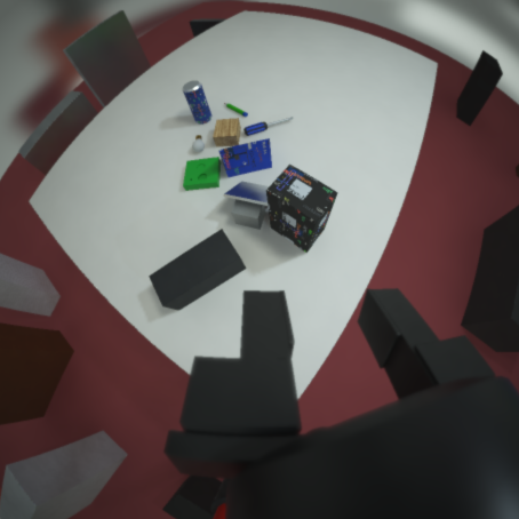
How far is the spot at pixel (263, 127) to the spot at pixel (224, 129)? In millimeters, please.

103

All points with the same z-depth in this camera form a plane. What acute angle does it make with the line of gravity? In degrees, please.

73

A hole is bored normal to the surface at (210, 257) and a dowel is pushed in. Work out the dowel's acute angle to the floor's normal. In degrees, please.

0

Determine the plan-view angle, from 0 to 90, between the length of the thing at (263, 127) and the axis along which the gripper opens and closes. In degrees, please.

20

